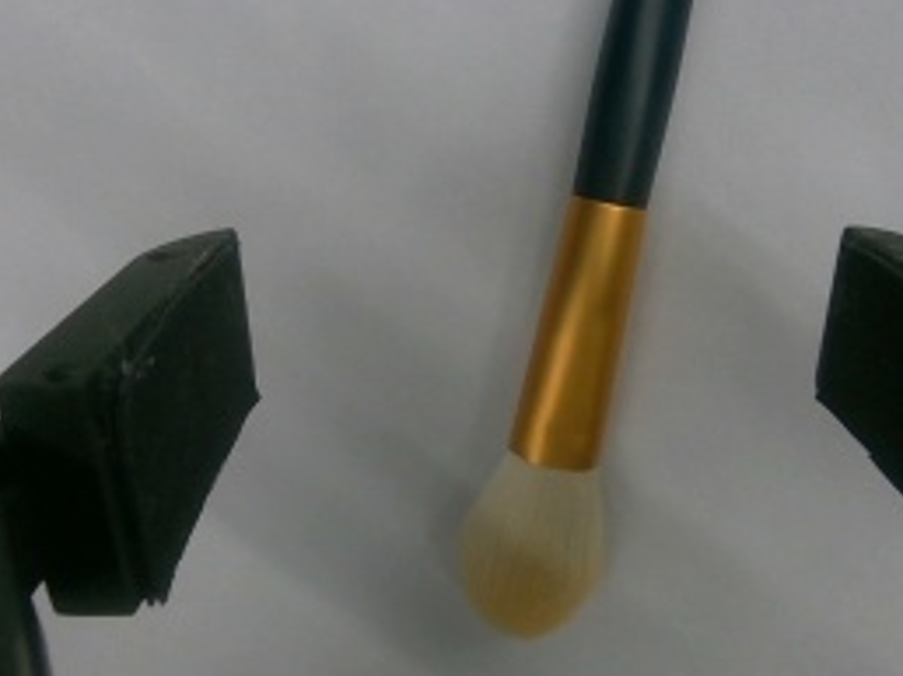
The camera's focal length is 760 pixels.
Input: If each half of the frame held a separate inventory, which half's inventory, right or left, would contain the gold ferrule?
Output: right
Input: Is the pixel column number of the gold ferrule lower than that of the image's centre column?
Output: no
